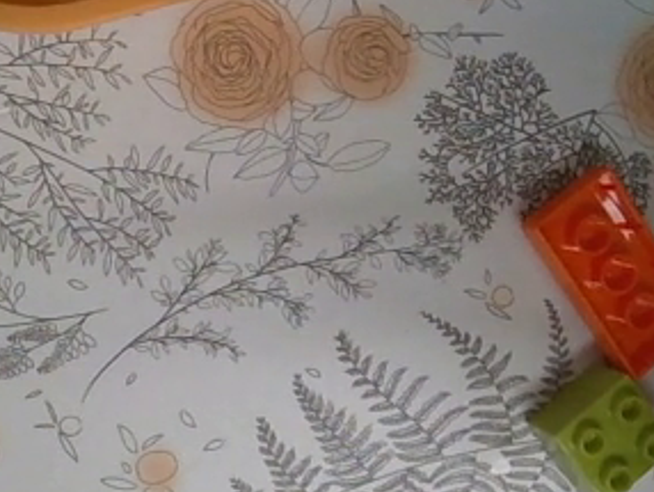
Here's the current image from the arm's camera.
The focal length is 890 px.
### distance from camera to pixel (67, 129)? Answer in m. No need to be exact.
0.26 metres

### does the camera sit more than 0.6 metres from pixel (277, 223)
no

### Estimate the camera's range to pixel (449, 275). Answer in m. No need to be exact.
0.30 metres

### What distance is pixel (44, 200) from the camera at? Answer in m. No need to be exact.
0.26 metres

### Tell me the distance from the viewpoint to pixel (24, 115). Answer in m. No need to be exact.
0.26 metres

